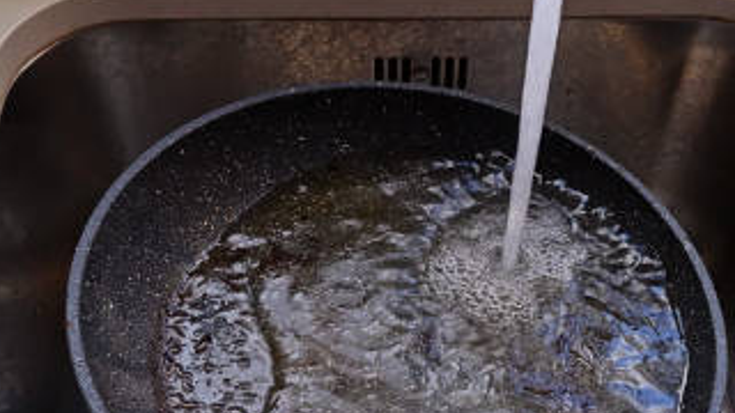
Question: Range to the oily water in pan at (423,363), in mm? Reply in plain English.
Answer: Along the camera's viewing axis, the oily water in pan at (423,363) is 614 millimetres out.

